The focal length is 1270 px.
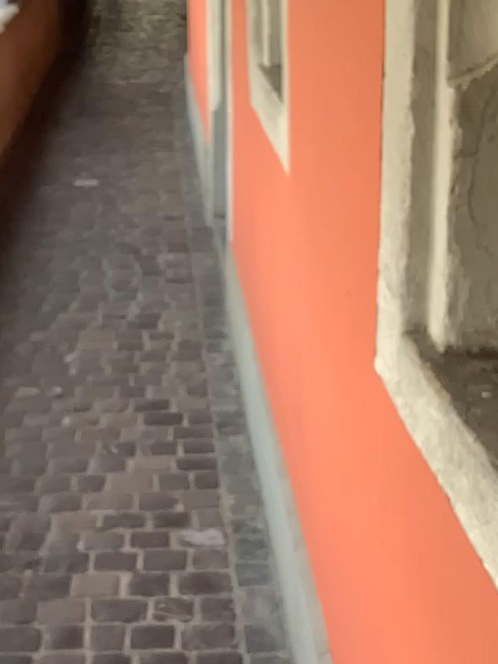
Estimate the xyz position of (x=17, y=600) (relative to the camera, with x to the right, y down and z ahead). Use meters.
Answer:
(-0.49, 0.57, 2.64)

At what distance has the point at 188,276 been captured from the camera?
465 centimetres

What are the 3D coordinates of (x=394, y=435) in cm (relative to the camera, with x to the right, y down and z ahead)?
(17, 12, 145)

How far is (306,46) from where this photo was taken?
169 centimetres

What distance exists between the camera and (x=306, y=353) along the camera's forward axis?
6.41 feet

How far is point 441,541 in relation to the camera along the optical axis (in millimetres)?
1235

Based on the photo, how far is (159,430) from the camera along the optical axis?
11.2 feet

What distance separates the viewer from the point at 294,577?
2.76 metres

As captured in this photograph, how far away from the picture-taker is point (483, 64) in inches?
50.1

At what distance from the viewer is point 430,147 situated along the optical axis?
1.32 m

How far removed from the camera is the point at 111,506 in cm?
302
